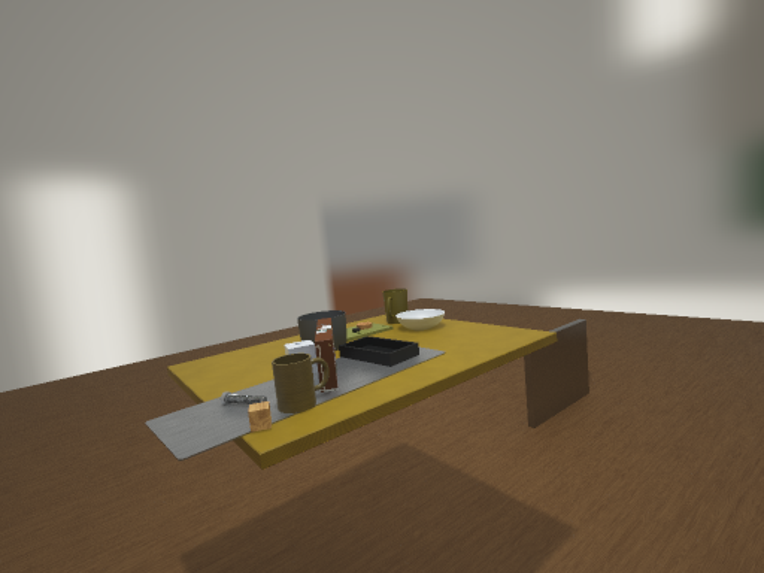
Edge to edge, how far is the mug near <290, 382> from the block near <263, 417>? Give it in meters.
0.03

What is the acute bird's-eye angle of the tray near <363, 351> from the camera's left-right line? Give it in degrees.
44

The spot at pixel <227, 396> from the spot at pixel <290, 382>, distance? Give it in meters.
0.16

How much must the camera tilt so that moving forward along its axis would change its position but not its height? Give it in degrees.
6

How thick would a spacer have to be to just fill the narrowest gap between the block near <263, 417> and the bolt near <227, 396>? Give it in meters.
0.06

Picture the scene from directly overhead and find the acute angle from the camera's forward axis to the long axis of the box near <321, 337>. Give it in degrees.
7

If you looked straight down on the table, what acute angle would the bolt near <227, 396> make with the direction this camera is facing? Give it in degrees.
68

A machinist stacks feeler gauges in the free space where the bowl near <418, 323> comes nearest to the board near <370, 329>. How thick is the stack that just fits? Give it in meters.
0.03

